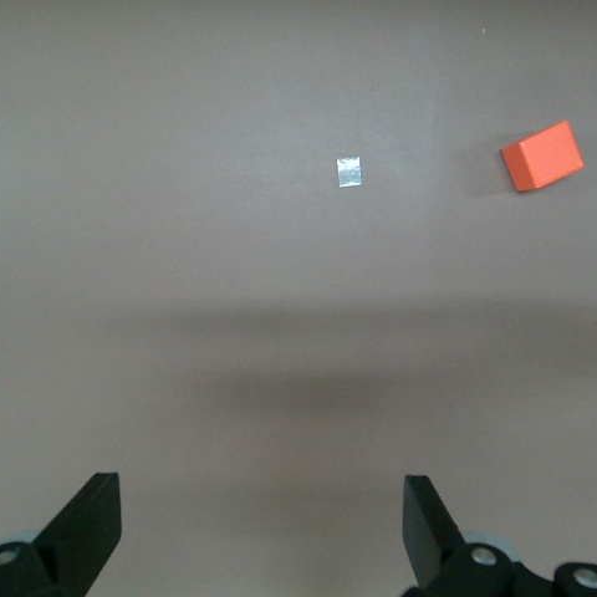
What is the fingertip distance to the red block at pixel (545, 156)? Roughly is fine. 44 centimeters
